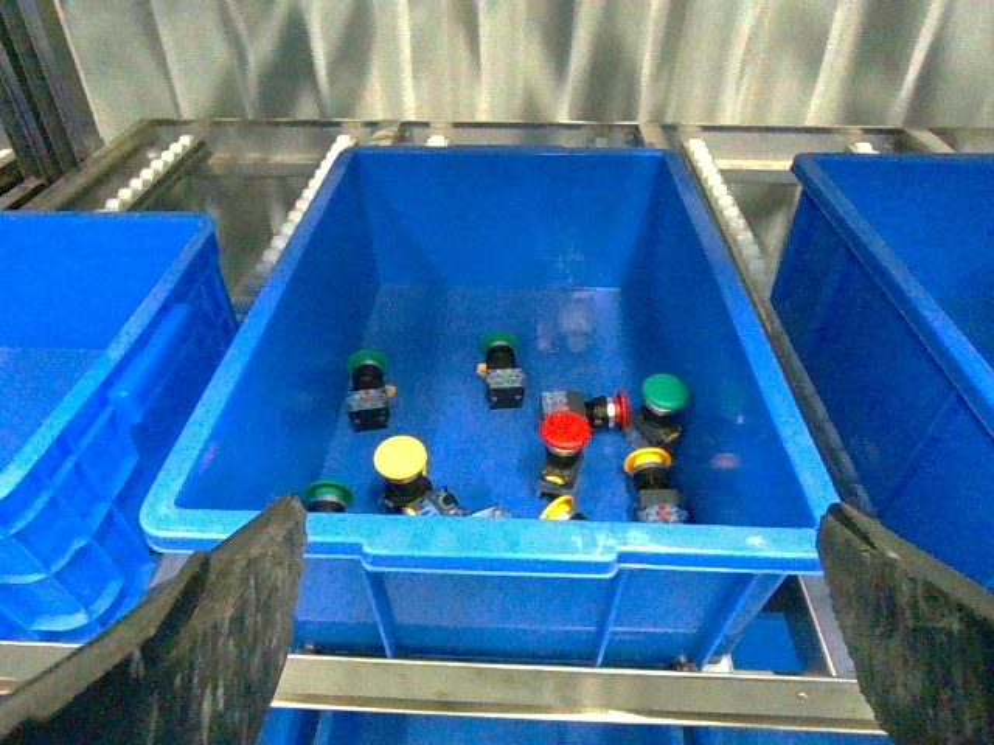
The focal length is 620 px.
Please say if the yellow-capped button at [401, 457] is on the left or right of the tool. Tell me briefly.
From what I can see, left.
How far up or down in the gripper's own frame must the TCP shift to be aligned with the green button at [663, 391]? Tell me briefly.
Shift 20 cm down.
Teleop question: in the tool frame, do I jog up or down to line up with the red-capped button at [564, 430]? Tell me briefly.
It's down in the gripper's frame.
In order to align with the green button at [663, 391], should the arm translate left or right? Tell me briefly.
Right, no doubt.
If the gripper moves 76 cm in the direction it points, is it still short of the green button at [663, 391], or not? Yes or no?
no
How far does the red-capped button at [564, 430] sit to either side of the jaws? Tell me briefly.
I'd say 5 cm to the right.
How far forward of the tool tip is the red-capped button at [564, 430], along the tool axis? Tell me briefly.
Estimated 34 cm.
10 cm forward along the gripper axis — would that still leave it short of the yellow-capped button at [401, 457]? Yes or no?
yes
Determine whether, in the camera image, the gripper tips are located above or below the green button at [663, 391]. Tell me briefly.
The gripper tips appear below the green button at [663, 391] in the camera image.
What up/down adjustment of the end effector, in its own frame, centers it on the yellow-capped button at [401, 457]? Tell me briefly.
Move the gripper 22 cm down.
